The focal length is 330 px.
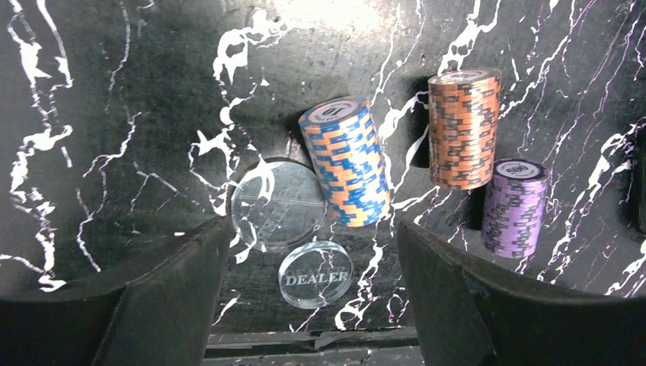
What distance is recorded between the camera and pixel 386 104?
21.0 cm

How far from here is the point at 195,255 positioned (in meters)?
0.106

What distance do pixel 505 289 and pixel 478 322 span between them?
0.010m

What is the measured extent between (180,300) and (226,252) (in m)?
0.050

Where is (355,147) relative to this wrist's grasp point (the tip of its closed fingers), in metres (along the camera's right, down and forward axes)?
(0.022, -0.038, 0.023)

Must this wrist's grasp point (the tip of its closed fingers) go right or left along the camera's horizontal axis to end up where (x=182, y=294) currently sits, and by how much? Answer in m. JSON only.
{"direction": "left", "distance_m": 0.037}

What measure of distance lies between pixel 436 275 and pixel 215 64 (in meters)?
0.148

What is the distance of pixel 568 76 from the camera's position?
23.8 centimetres

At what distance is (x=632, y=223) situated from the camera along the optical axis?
1.118 ft

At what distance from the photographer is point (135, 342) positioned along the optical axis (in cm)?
7.2

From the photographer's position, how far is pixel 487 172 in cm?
20.4

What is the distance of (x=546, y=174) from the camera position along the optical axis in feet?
0.740

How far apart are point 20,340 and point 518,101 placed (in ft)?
0.920

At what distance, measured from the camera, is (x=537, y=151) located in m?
0.262

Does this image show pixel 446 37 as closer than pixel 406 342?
Yes

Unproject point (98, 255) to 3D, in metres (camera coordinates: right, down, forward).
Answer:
(-0.135, 0.043, 0.201)

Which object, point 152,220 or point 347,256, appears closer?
point 152,220

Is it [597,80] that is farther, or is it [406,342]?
[406,342]

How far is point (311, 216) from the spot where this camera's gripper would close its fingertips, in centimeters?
7.9

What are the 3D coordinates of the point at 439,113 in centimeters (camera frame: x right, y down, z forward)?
(7.3, -4.3, 19.4)

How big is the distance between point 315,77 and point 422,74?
0.070m

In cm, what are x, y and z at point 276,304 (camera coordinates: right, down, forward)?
(-3.2, 9.3, 25.7)

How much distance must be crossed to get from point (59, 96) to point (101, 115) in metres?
0.020

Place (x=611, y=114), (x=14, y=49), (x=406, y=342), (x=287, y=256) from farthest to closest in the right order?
(x=406, y=342), (x=611, y=114), (x=287, y=256), (x=14, y=49)

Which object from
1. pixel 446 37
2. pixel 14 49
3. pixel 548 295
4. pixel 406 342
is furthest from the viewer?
pixel 406 342

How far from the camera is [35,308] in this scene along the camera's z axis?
4.6 centimetres

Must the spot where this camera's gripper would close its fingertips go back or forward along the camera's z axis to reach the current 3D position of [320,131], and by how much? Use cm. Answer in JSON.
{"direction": "forward", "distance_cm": 2.0}
